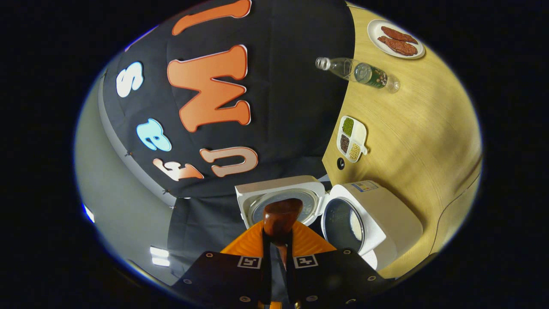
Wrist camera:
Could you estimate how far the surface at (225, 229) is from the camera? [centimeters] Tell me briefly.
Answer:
Estimated at 85.5 centimeters.
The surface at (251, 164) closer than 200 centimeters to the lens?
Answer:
yes
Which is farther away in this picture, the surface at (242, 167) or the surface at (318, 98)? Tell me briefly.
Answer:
The surface at (242, 167).
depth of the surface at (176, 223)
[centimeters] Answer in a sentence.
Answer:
The surface at (176, 223) sits about 81.2 centimeters away.
